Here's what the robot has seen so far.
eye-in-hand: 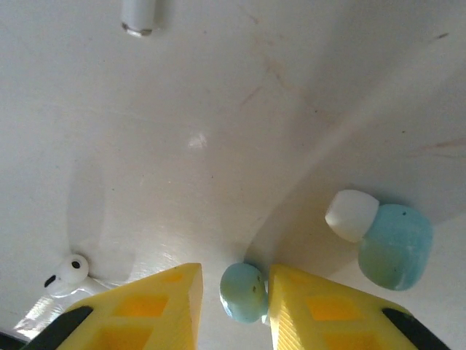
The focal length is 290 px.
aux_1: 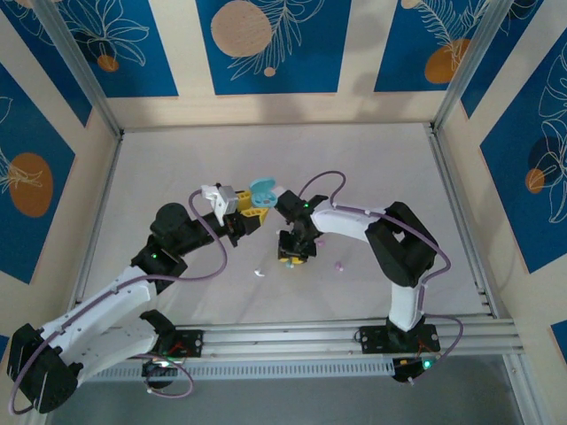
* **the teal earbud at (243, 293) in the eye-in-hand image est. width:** 0.015 metres
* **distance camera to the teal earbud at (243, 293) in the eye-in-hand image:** 0.087 metres
